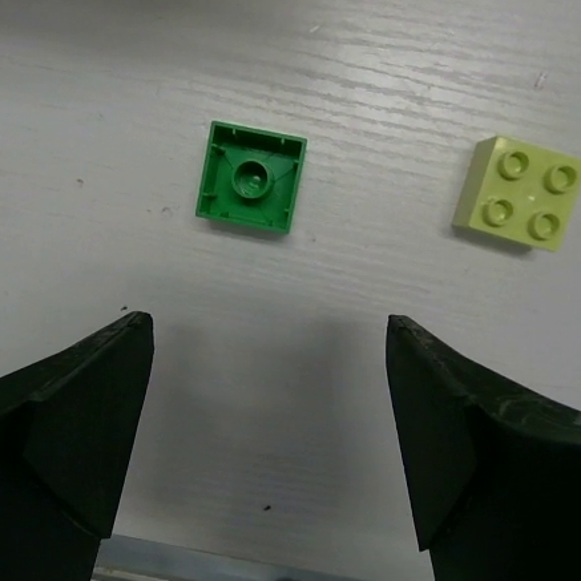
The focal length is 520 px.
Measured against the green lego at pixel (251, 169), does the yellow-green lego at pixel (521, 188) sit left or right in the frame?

right

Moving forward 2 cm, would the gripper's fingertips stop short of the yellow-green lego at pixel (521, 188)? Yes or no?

yes

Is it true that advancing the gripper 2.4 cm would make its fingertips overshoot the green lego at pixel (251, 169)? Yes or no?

no

